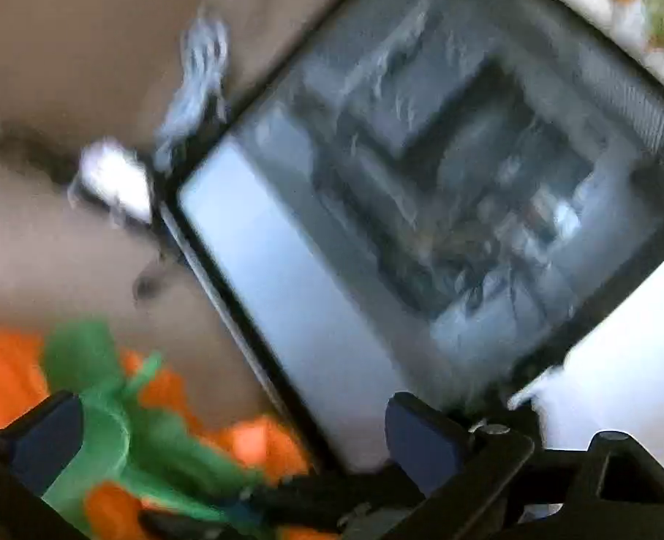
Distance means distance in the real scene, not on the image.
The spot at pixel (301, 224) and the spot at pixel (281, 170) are two inches apart.
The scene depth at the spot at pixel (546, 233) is fifteen inches.
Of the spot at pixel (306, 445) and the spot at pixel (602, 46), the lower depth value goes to the spot at pixel (602, 46).
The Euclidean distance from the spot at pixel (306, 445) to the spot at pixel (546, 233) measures ten inches.
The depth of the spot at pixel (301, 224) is nineteen inches.
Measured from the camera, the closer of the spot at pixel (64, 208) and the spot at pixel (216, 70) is the spot at pixel (64, 208).
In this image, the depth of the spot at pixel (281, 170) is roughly nineteen inches.
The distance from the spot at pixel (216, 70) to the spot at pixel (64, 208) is eight inches.
